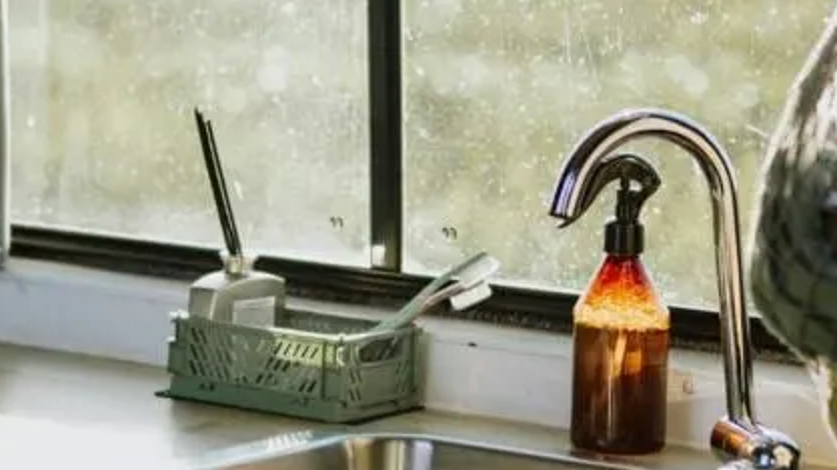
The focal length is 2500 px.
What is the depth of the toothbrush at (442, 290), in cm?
234.4
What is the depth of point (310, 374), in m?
2.38
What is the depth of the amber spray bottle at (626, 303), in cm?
216.6
